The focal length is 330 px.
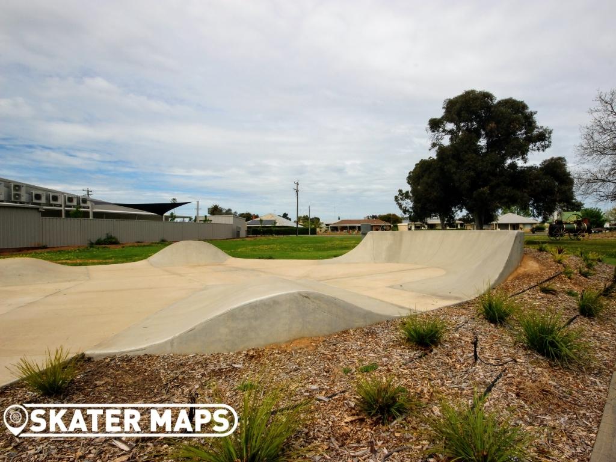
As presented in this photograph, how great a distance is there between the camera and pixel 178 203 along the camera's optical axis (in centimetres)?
4316

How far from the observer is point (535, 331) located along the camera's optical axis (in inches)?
148

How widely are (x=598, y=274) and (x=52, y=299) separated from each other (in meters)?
12.6

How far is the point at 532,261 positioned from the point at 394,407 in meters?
7.81

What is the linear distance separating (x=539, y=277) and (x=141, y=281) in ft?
31.5

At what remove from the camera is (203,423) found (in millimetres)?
2492

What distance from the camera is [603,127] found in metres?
16.7

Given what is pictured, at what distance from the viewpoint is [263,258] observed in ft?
50.8

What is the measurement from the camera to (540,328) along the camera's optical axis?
12.4 ft

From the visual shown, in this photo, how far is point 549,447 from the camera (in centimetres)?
232

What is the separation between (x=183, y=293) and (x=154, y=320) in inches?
89.7

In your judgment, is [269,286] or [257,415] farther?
[269,286]

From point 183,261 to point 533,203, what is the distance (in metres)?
21.5

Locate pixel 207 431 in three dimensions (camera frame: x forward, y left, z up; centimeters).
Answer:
(240, 74, -147)

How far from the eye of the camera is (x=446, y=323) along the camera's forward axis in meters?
4.45

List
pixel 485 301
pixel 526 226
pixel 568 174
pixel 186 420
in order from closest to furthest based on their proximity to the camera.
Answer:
pixel 186 420 → pixel 485 301 → pixel 568 174 → pixel 526 226

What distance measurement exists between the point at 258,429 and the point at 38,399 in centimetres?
212

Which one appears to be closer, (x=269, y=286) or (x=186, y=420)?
(x=186, y=420)

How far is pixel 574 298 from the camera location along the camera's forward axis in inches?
240

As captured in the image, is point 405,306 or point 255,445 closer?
point 255,445

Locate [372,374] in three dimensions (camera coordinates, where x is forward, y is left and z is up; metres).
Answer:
(3.07, -0.61, -1.34)

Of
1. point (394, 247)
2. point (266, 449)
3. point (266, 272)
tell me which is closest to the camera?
point (266, 449)

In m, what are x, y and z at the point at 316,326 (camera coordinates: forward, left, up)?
(4.29, -0.11, -1.26)
